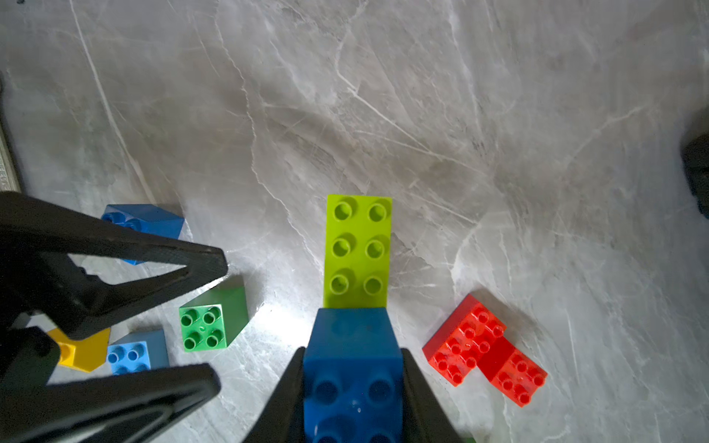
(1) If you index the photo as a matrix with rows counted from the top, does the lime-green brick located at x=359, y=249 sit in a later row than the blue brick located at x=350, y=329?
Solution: no
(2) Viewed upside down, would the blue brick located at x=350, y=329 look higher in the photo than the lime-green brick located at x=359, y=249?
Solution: yes
